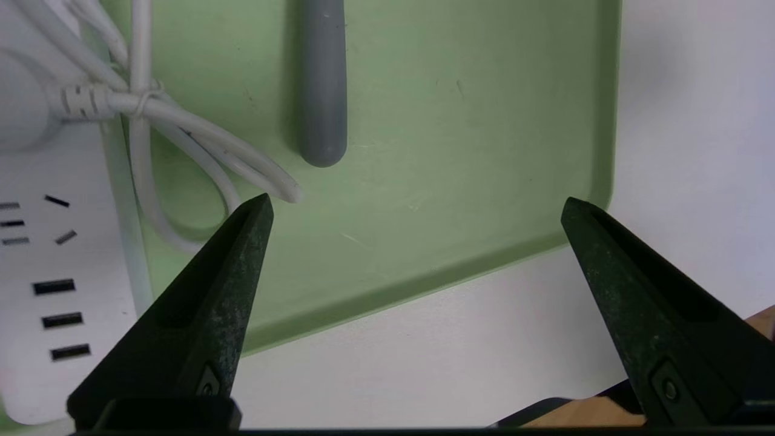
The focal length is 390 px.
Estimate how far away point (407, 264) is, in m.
0.23
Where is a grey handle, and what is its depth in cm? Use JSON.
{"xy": [324, 61], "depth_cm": 17.0}
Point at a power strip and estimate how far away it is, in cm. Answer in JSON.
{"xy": [74, 270], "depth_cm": 14.4}
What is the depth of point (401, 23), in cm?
19.7
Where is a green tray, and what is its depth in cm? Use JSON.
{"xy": [482, 74], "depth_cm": 22.2}
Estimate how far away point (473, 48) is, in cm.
21.5
